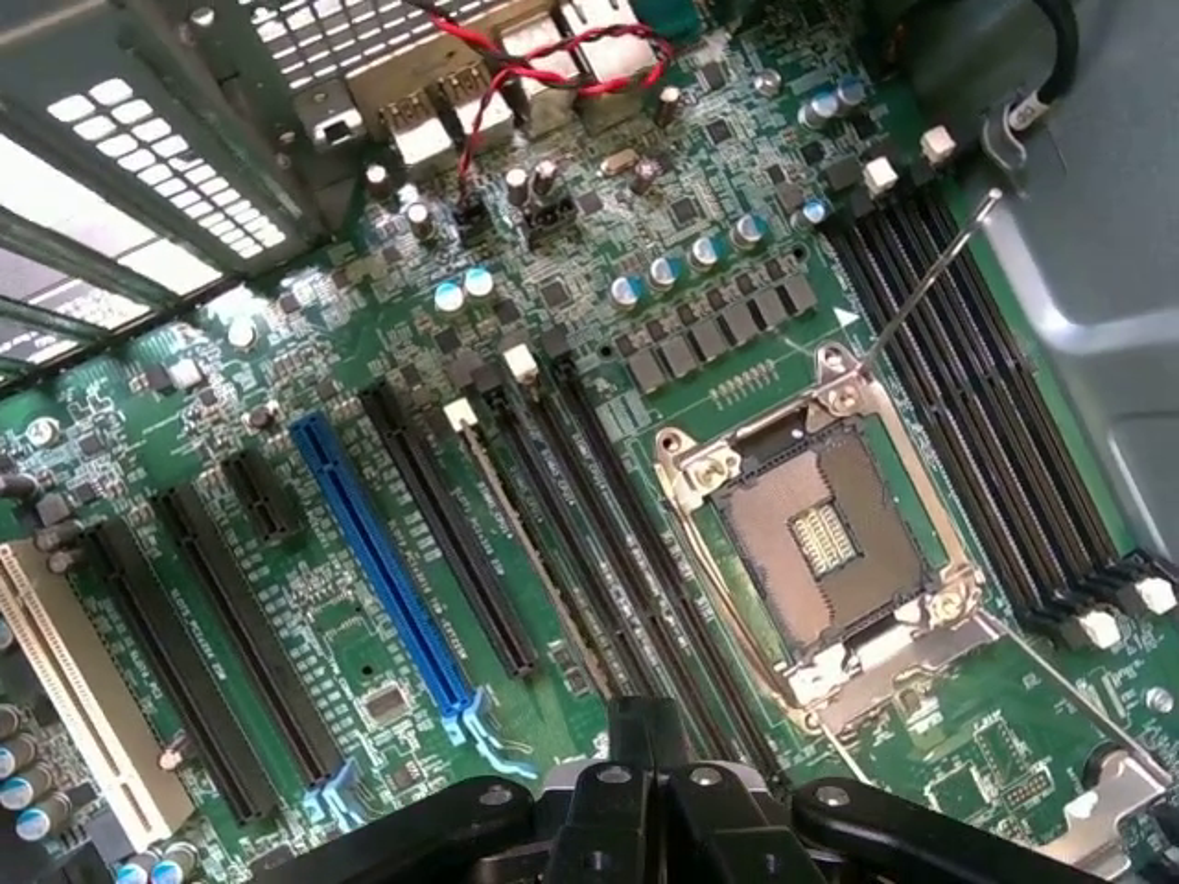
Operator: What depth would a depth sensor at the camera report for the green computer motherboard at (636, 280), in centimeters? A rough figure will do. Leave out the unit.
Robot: 21
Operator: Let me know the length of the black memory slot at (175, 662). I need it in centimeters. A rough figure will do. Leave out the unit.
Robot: 9
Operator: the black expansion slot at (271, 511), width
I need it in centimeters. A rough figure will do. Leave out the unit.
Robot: 1
